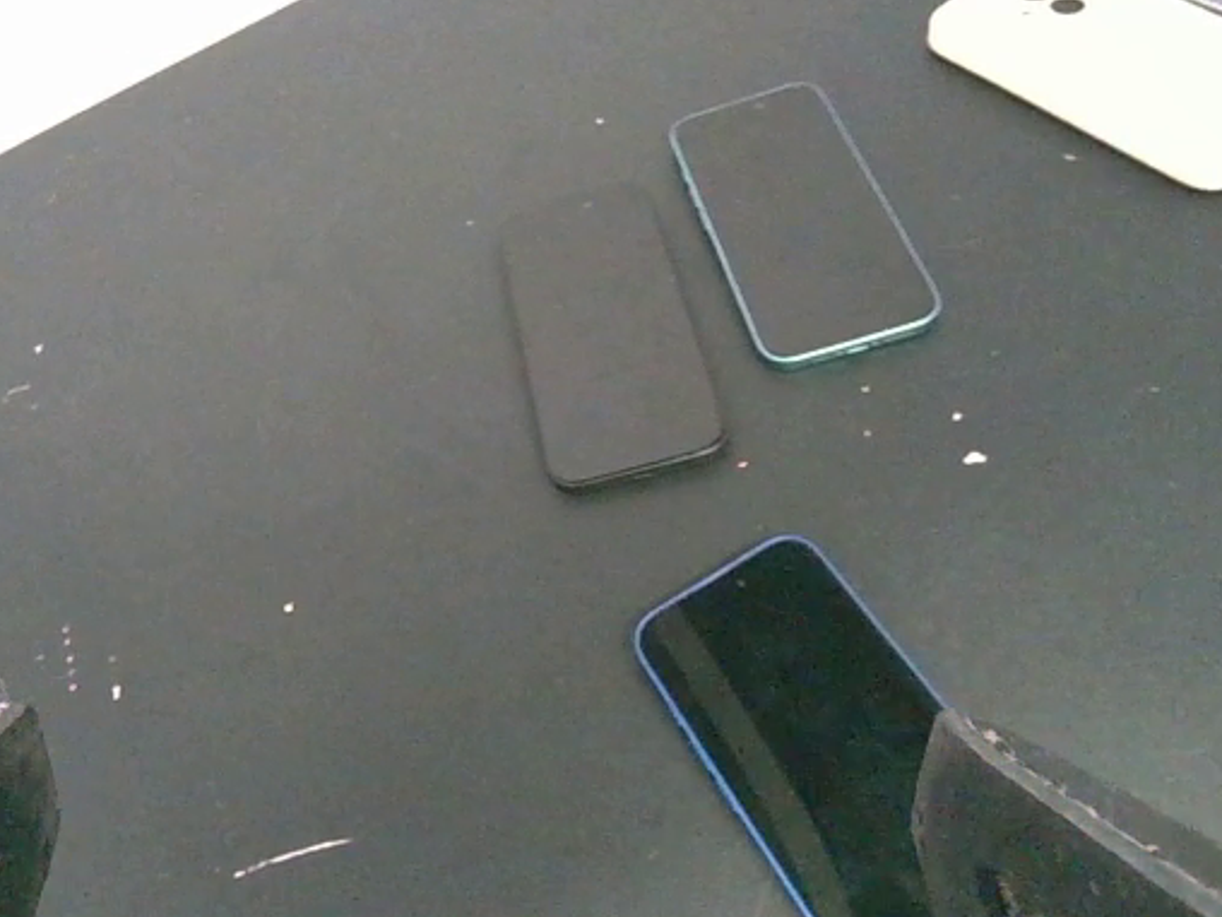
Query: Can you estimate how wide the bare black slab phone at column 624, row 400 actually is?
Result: roughly 68 millimetres
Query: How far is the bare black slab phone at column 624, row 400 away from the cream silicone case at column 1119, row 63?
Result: Estimated: 268 millimetres.
